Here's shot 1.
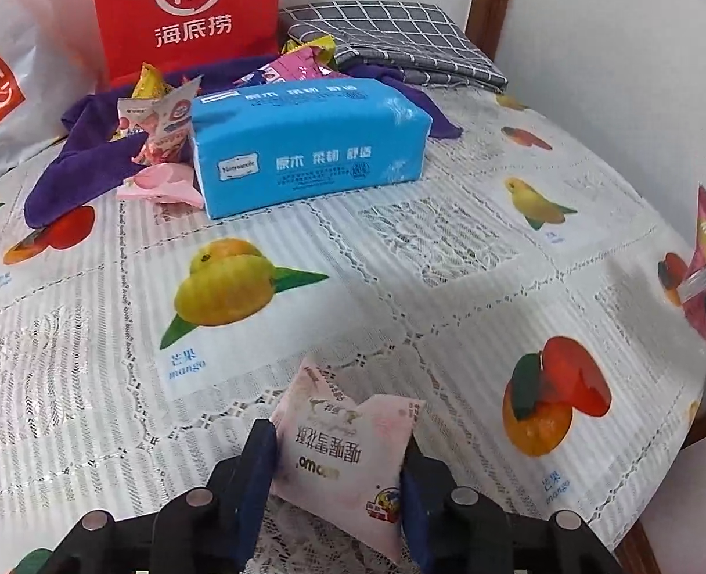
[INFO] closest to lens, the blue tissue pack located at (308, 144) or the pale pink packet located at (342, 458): pale pink packet
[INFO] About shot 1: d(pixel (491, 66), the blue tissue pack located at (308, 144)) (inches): 20.2
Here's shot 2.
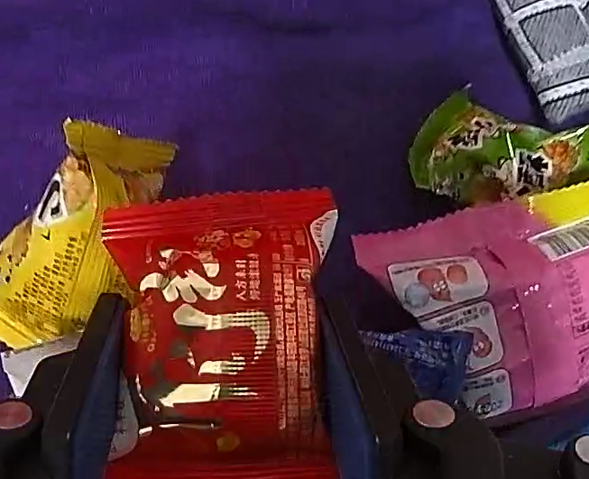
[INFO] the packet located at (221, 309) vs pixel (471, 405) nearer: packet located at (221, 309)
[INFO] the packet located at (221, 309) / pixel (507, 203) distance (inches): 4.5
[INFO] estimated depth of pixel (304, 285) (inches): 4.4
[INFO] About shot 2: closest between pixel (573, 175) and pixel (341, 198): pixel (573, 175)
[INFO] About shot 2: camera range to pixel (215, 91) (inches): 8.9
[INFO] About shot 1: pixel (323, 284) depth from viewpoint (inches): 7.1
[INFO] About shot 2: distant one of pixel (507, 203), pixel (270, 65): pixel (270, 65)
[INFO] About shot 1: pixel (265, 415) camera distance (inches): 5.2
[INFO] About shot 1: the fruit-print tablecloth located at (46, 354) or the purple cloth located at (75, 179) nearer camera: fruit-print tablecloth
